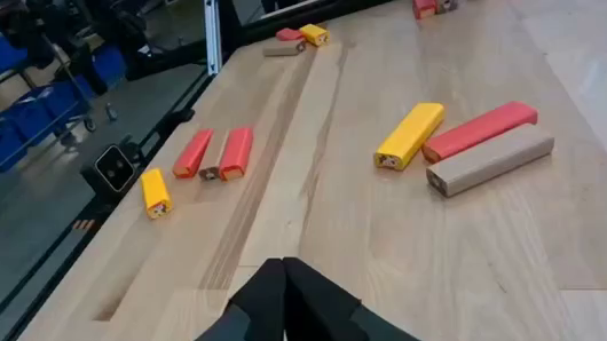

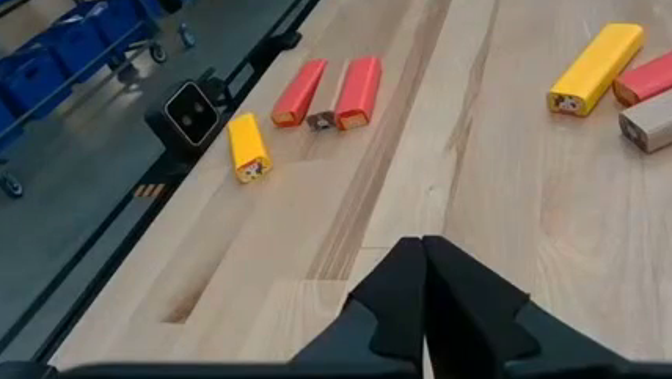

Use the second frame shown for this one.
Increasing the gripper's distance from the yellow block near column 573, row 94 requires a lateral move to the left.
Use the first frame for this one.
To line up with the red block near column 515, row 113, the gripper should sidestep right.
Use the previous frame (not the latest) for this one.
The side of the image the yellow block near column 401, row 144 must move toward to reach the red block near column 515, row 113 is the right.
